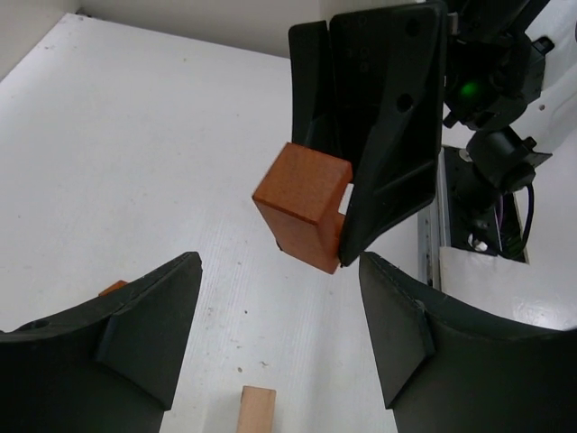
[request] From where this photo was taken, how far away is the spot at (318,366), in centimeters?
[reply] 40.4cm
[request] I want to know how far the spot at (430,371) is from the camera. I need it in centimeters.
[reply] 7.6cm
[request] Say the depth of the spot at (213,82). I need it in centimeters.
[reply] 62.8cm
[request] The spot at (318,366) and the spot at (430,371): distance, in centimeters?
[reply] 35.5cm
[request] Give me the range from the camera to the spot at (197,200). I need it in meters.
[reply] 0.498m
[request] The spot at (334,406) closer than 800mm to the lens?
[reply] yes
